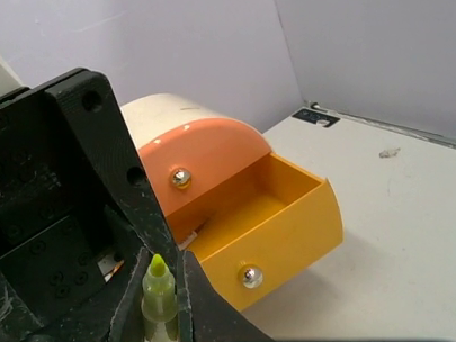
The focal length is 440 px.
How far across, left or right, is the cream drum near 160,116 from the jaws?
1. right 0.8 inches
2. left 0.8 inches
2.
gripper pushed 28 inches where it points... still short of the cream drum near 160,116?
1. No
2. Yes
1.
